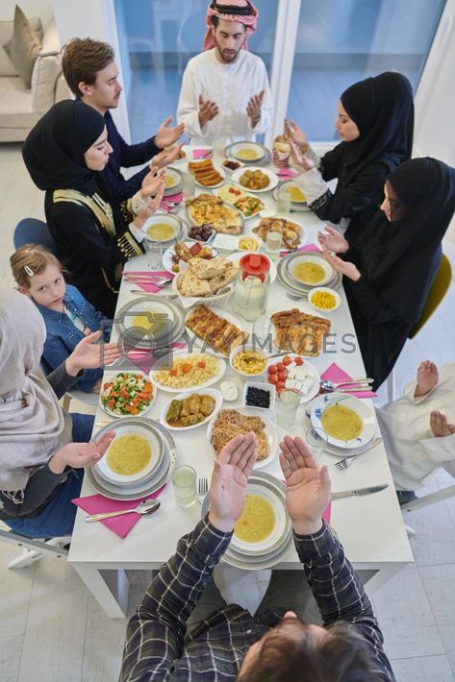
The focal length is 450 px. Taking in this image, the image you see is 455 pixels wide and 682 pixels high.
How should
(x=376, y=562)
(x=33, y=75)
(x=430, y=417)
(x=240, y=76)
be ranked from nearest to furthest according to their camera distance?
(x=376, y=562) < (x=430, y=417) < (x=240, y=76) < (x=33, y=75)

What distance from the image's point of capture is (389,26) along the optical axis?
427 centimetres

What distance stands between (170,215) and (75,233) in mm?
513

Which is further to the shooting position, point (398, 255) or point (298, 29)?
point (298, 29)

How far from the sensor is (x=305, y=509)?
1.26 meters

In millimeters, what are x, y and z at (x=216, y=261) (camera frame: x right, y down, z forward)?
(-49, -368, 2064)

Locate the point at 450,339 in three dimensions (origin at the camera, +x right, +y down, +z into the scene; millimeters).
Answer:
(1592, -10, 3180)

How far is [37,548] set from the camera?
1708 millimetres

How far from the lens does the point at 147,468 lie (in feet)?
4.86

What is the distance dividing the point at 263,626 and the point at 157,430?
678 mm

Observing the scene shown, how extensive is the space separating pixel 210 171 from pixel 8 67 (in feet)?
10.8

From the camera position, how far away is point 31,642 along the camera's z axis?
6.11ft

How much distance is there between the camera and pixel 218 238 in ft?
7.50

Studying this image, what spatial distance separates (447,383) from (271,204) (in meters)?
1.38

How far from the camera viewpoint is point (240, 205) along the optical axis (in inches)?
98.0

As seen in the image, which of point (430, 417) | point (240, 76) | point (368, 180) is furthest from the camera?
point (240, 76)

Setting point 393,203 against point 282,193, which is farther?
point 282,193

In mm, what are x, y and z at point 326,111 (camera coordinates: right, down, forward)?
(1064, -2463, 4785)

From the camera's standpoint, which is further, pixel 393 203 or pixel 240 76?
pixel 240 76

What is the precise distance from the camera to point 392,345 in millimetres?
2260

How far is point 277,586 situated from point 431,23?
497 cm

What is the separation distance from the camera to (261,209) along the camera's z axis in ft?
8.18

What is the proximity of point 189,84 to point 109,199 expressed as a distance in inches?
50.8
